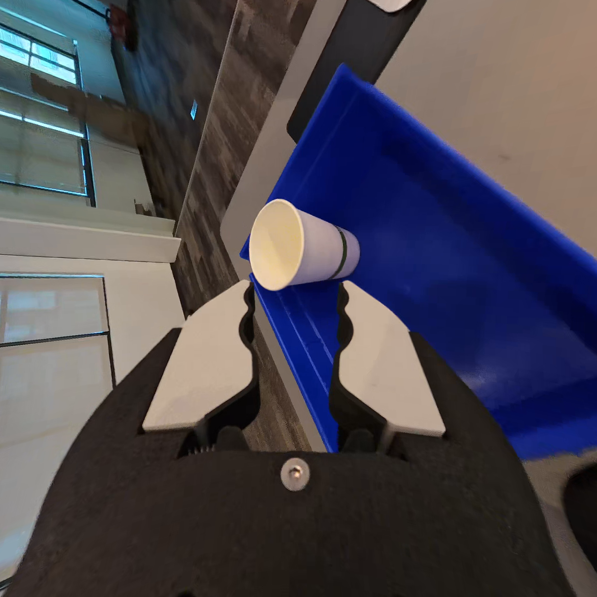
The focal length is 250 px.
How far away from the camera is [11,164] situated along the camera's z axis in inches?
120.02

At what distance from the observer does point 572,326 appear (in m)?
0.178

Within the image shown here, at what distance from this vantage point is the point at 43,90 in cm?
341.2

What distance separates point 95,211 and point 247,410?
11.671 ft

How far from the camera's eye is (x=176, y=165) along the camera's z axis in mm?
3095

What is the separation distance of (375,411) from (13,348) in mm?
3045

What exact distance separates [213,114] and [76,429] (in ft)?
9.274

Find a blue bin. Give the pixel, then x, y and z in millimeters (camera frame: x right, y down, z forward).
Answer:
[452, 242], at (143, -52, 233)

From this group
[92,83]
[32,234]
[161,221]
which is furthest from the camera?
[92,83]

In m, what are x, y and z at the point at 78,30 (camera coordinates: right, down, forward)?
(-4.031, -4.920, 4.595)

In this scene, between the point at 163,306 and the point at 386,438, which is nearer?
the point at 386,438

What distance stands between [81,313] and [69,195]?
1870 mm

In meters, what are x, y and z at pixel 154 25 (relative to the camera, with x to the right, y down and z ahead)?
(-2.054, -3.880, 3.562)

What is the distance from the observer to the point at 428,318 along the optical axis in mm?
251

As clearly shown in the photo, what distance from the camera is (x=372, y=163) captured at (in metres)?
0.281

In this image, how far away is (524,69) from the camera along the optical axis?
0.193 metres

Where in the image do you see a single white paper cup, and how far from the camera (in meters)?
[290,245], 0.240 meters

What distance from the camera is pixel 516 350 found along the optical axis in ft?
0.661

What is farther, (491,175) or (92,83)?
(92,83)
